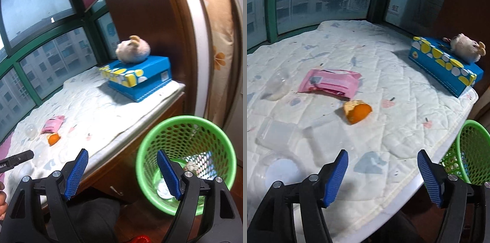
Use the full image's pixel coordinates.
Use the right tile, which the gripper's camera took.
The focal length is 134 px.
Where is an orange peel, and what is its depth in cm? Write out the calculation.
Pixel: (357, 110)
Edge pixels: (344, 115), (369, 105)
Size in pixels = sqrt((369 - 344)^2 + (115 - 105)^2) = 27 px
Real size: about 4.7 cm
Depth = focal length * real size / size in pixels = 134 * 4.7 / 27 = 23.3 cm
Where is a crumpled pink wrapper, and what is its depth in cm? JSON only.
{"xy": [330, 82], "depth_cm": 24.8}
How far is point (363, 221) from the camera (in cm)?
13.7
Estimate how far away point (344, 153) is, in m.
0.10
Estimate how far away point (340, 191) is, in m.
0.15
